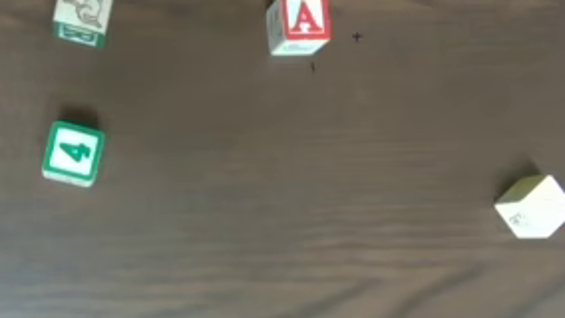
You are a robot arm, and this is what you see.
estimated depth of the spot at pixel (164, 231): 39.3 cm
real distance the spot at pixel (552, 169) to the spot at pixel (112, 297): 32.2 cm
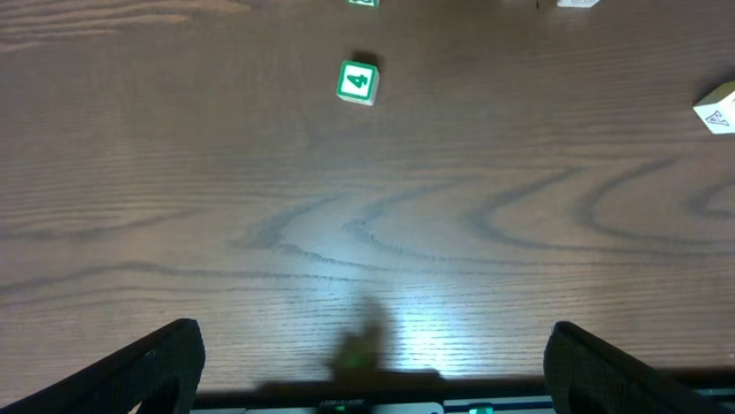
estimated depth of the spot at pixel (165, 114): 36.8 cm
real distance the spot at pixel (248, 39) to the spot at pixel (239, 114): 7.0 cm
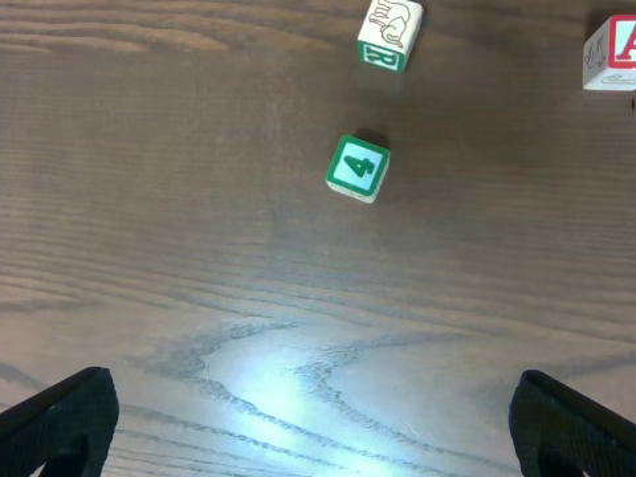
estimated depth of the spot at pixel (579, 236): 26.0 cm
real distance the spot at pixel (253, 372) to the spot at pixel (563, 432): 23.0 cm
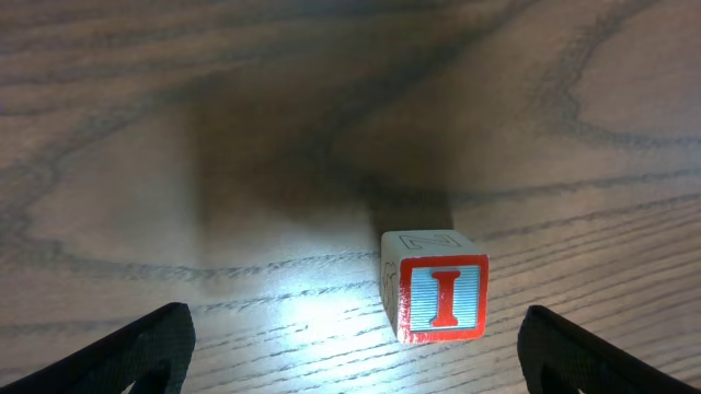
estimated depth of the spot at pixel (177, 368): 8.9 cm
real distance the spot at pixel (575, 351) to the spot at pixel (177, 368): 9.2 cm
